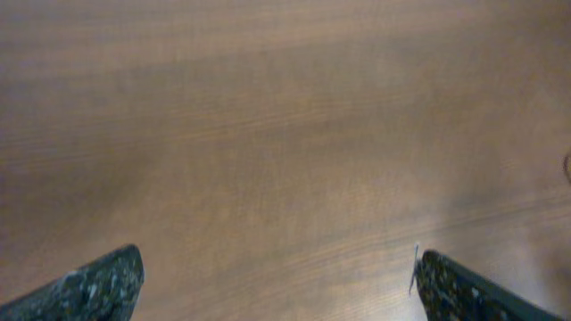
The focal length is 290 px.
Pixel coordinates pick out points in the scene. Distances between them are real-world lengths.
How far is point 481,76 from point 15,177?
0.526 meters

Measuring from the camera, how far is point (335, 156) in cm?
30.3

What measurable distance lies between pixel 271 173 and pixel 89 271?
8.57 inches

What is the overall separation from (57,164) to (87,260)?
0.095 m

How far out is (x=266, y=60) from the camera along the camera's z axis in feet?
1.112

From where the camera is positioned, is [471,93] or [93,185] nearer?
[93,185]

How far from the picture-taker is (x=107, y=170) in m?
0.265

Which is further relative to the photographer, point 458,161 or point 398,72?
point 398,72

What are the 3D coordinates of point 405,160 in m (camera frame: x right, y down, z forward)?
(0.129, 0.000, 0.313)

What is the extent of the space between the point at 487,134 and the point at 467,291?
1.112 feet

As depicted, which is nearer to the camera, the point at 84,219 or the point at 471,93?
the point at 84,219

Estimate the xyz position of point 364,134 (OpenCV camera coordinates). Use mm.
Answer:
(86, -30, 319)

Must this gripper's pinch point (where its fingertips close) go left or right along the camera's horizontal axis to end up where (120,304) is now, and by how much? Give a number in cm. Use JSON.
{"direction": "left", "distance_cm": 4.7}

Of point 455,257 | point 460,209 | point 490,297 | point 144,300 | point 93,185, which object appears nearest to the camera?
point 490,297

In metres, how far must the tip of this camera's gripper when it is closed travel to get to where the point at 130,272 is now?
0.047

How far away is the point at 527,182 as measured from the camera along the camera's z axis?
324mm

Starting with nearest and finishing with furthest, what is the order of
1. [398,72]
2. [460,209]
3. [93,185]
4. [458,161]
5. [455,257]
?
1. [93,185]
2. [455,257]
3. [460,209]
4. [458,161]
5. [398,72]

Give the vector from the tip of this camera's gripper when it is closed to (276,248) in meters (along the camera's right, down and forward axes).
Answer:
(-0.008, 0.044, 0.164)

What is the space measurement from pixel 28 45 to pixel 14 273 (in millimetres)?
233

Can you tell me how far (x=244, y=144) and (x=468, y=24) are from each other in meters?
0.377

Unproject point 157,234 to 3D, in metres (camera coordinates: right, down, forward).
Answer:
(-0.111, 0.063, 0.250)

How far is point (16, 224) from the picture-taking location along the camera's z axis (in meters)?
0.237

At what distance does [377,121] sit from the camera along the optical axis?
0.328 m

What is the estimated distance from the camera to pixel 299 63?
0.344 meters

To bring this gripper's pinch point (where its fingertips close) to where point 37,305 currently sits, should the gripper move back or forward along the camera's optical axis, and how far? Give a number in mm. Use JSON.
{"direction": "back", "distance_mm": 37}

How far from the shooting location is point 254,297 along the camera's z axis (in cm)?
24.1

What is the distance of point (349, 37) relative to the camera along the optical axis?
0.371 meters
